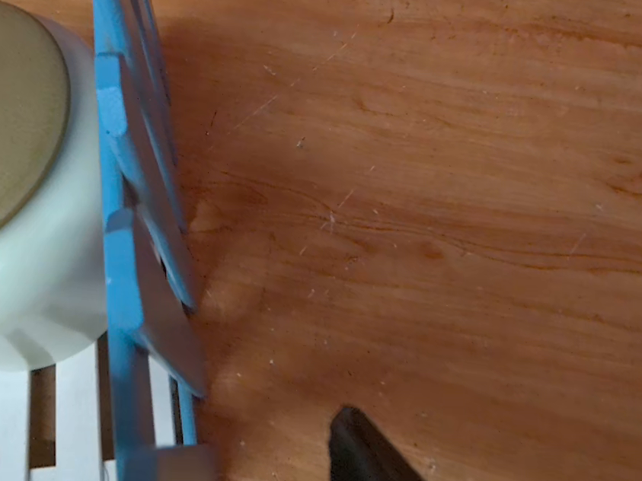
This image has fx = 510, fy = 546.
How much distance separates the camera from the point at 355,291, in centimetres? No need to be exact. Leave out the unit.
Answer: 27
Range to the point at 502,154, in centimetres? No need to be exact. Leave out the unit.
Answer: 30
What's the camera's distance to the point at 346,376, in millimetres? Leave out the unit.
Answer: 256
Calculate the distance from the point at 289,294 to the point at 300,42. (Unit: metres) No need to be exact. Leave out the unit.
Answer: 0.14
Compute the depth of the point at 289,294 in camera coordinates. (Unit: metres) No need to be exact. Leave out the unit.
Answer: 0.26
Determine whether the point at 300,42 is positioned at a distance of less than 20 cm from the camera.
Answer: No.
